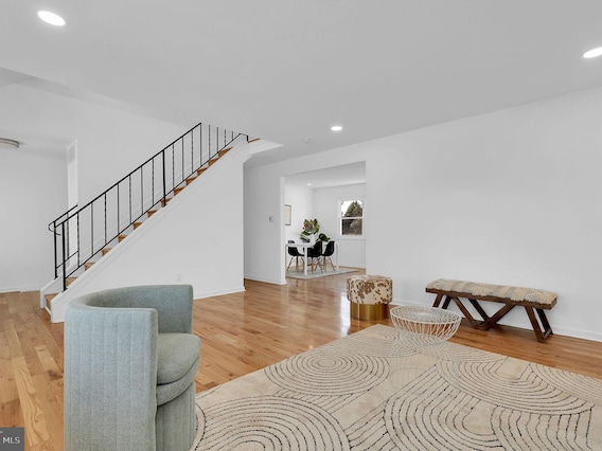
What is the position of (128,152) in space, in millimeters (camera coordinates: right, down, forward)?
(-3011, -1267, 5561)

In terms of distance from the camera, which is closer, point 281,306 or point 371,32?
point 371,32

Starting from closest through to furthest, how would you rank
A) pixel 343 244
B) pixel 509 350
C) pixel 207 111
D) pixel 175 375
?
pixel 175 375, pixel 509 350, pixel 207 111, pixel 343 244

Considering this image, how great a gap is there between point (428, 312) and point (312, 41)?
2.46m

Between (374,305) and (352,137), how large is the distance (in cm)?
253

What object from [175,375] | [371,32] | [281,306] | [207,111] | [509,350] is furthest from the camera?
[281,306]

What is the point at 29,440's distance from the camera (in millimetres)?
1696

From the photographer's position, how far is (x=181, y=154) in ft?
20.3

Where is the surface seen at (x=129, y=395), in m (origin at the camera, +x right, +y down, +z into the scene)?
(-0.73, 0.72, 1.35)

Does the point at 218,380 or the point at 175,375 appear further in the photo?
the point at 218,380

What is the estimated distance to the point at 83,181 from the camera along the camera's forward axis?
5084mm

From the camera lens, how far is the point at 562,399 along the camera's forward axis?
7.24 ft

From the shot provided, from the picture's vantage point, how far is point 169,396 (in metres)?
1.48

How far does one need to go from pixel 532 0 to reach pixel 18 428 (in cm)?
396

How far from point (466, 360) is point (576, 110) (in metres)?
2.84

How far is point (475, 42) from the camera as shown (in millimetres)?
2491

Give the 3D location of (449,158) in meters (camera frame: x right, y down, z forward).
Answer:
(1.96, -0.89, 4.35)

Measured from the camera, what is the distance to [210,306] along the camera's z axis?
480 cm

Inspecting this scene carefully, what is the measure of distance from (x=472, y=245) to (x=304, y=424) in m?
3.23

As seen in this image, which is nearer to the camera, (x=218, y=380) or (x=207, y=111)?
(x=218, y=380)

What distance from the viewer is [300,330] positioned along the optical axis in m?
3.65

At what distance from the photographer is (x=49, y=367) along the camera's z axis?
2.63 meters

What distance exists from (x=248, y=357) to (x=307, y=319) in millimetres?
1365
